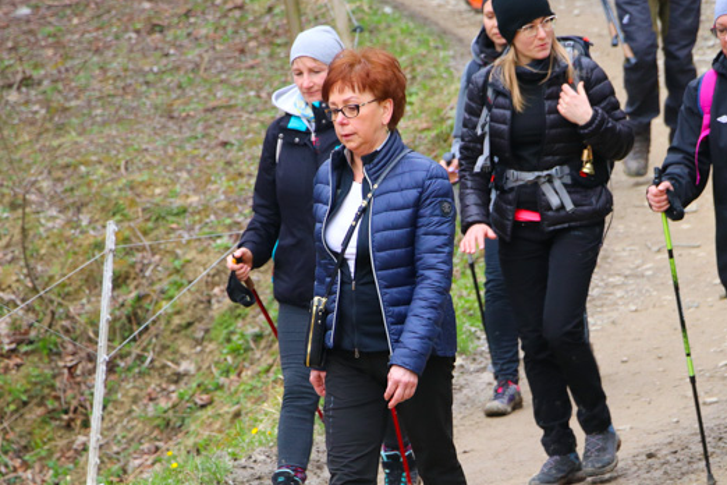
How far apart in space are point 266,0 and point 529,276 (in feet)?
79.3

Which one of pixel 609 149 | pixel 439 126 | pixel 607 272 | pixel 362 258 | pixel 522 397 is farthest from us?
pixel 439 126

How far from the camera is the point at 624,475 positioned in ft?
42.1

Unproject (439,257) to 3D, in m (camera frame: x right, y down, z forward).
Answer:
(0.28, 0.05, 8.93)

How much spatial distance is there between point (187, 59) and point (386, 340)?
25608mm

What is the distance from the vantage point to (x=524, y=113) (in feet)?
37.9

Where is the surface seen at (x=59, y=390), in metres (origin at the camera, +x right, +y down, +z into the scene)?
(-2.90, 1.41, 23.05)

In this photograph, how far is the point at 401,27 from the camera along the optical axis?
3113cm

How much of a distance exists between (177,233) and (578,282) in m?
13.7

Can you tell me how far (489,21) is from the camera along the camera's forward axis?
12798mm

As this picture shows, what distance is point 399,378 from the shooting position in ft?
28.2

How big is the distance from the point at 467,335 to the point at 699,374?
2954 millimetres

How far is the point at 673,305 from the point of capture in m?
18.2

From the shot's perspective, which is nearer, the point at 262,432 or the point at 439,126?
the point at 262,432

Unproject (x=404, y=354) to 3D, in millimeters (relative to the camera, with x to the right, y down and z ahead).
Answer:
(147, 402, 8663)

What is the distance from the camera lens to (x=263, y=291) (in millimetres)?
23253

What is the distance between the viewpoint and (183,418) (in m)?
21.3

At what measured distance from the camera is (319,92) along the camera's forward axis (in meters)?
11.7

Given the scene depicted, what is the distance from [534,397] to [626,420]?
2.45 metres

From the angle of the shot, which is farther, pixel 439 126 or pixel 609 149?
pixel 439 126

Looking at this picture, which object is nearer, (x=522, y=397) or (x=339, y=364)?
(x=339, y=364)

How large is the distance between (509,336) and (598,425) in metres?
2.68

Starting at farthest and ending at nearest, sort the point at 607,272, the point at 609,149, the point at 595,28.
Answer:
the point at 595,28 > the point at 607,272 > the point at 609,149
